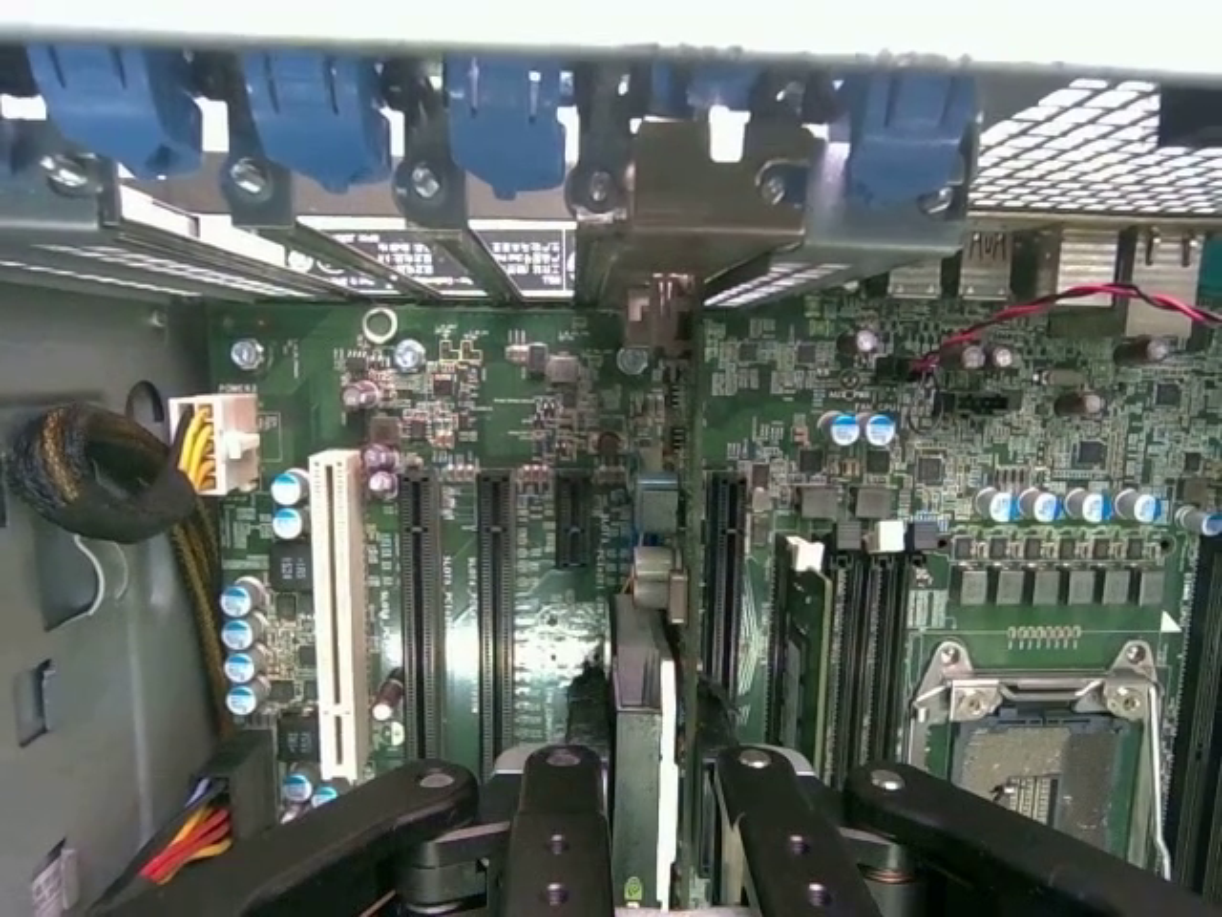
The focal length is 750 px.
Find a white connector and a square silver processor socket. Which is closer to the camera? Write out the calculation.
White connector: at (338, 593), depth ≈ 19.3 cm
Square silver processor socket: at (1041, 717), depth ≈ 21.7 cm
Compare the depths: 19.3 < 21.7
Closer to the camera: white connector
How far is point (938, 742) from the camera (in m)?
0.217
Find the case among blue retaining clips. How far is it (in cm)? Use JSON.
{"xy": [716, 191], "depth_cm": 8.9}
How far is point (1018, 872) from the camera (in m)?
0.080
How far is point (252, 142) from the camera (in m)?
0.084
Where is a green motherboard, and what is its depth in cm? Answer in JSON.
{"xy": [535, 384], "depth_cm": 20.0}
